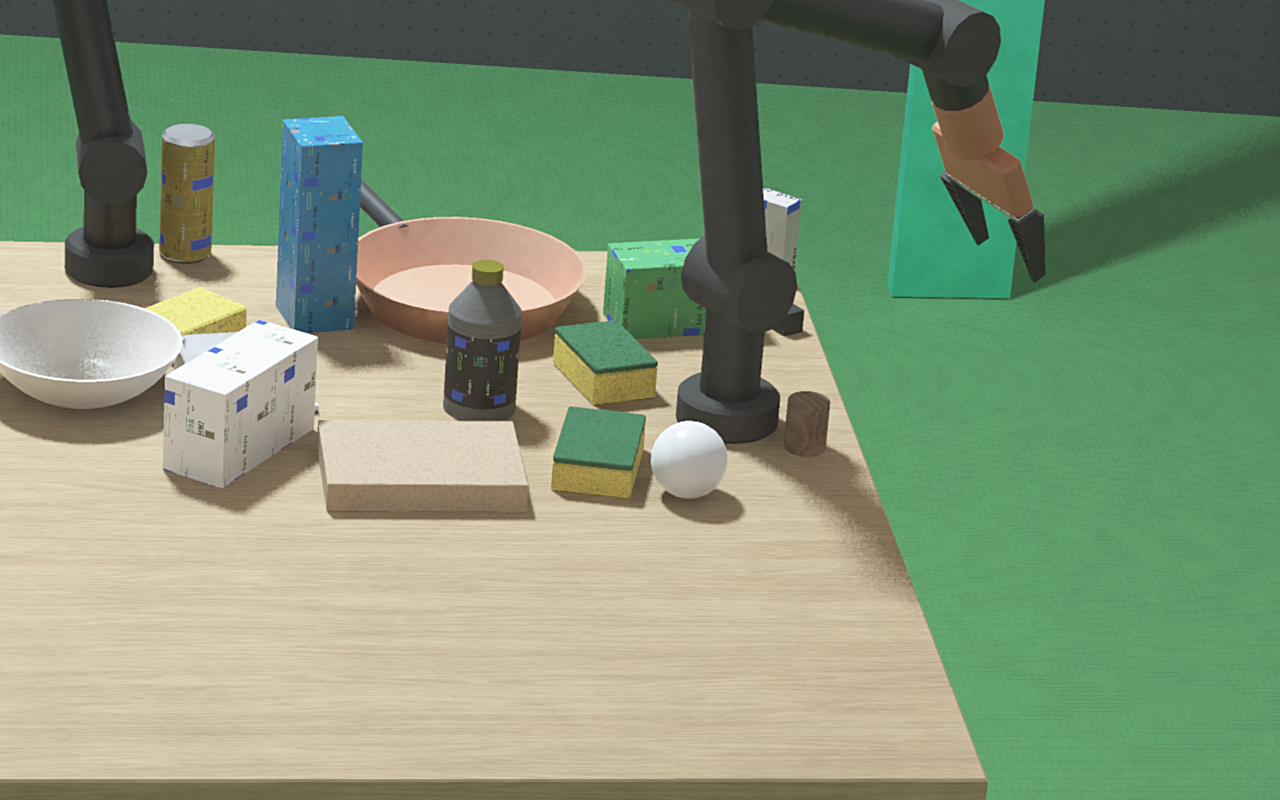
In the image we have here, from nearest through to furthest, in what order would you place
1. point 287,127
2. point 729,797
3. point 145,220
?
point 729,797 < point 287,127 < point 145,220

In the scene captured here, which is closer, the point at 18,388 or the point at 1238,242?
the point at 18,388

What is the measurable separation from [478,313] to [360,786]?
698 mm

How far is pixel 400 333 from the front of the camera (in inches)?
169.82

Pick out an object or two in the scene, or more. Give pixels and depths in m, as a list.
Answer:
- box (239, 403): 3.965 m
- pan (439, 268): 4.455 m

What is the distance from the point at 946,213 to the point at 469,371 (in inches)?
105.34

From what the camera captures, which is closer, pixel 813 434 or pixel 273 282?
pixel 813 434

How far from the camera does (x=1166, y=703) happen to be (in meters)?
5.64

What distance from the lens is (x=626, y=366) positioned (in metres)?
4.19

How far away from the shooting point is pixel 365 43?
7524 millimetres

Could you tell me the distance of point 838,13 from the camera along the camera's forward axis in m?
4.03

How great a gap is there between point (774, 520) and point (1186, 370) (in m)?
2.69

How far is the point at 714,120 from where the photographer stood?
399.8cm

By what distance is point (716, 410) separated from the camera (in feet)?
13.53

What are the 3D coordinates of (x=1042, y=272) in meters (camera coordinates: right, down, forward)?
(0.396, -0.126, 4.324)

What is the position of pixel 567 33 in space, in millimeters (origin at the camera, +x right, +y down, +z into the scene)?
(-124, -628, 7518)

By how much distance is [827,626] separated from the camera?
150.38 inches

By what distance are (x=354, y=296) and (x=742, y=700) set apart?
0.79m
